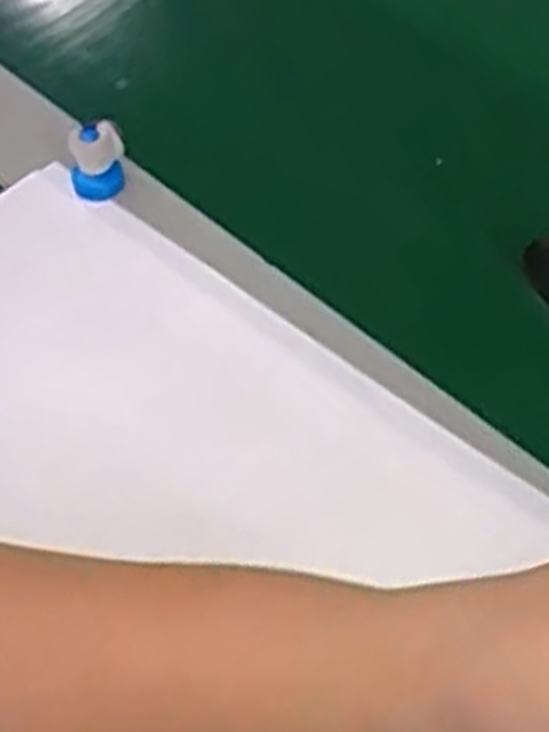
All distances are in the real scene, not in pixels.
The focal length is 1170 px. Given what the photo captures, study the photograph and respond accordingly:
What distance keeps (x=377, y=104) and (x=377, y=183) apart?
0.215 feet

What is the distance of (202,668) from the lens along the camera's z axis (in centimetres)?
23.2

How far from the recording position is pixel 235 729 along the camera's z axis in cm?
23.0

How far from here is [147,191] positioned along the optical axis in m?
0.417

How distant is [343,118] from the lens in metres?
0.790

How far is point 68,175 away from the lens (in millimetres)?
418

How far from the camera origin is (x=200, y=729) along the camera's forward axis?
0.764 ft

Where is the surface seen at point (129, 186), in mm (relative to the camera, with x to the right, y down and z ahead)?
(-53, -65, 419)

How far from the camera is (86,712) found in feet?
0.774

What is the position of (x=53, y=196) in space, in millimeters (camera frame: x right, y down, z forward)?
(-79, -61, 412)

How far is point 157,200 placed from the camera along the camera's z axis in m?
0.414

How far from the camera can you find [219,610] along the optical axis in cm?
24.0

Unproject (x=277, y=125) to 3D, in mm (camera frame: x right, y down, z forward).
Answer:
(2, -158, 762)

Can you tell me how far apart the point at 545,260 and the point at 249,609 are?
190mm
